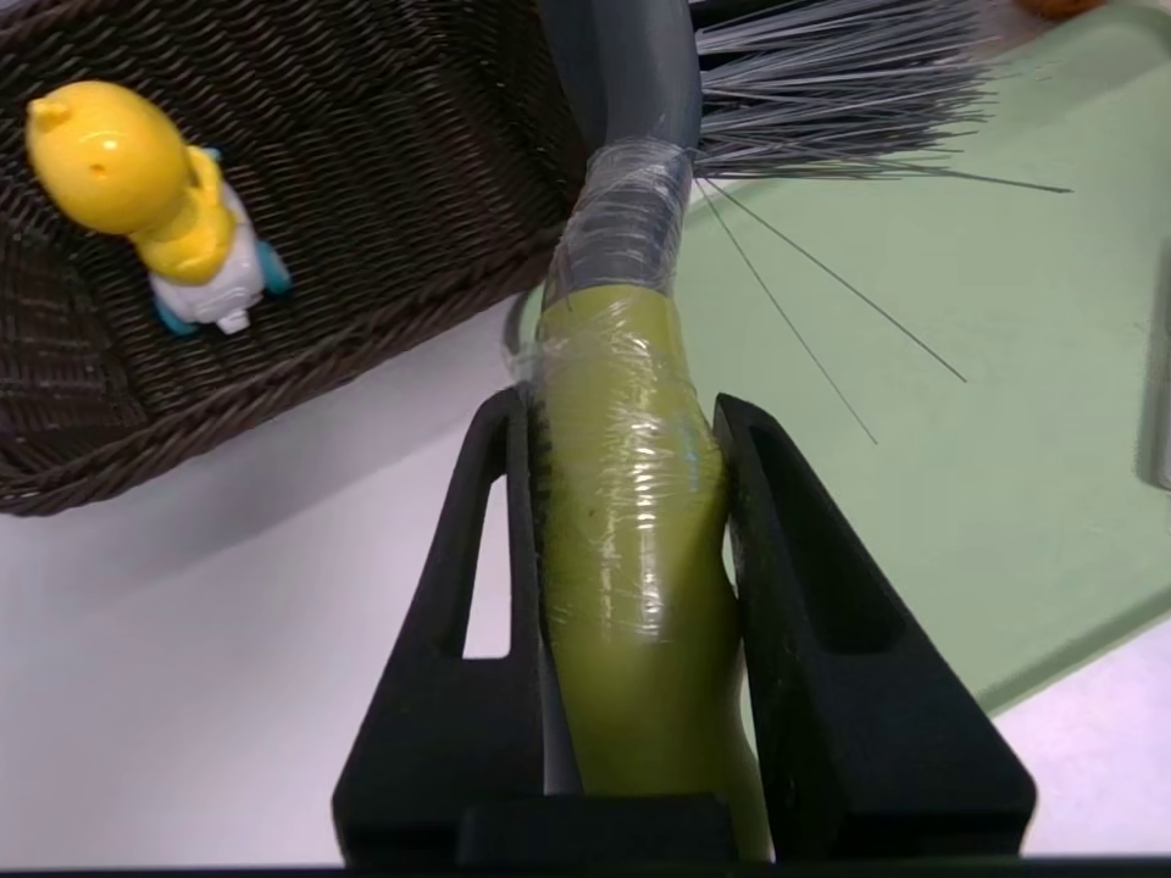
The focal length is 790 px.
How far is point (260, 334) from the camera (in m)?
0.386
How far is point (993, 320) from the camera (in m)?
0.380
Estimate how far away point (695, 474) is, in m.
0.108
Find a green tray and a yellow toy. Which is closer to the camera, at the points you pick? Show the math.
Green tray: at (1003, 501), depth ≈ 35.9 cm
Yellow toy: at (136, 184), depth ≈ 28.4 cm
Compare the depths: 28.4 < 35.9
Closer: yellow toy
